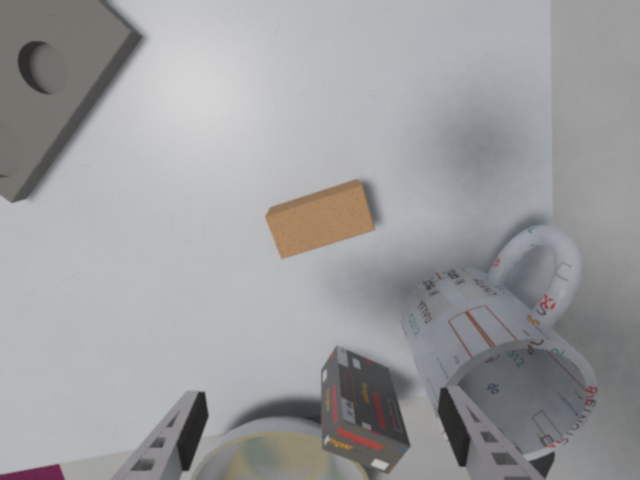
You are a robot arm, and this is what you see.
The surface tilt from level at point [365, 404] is 90°.
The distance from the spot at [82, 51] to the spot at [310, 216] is 13.2 cm.
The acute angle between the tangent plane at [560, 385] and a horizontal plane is 90°.
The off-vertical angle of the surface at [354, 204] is 90°.
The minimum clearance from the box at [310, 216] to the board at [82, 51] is 10.2 cm.
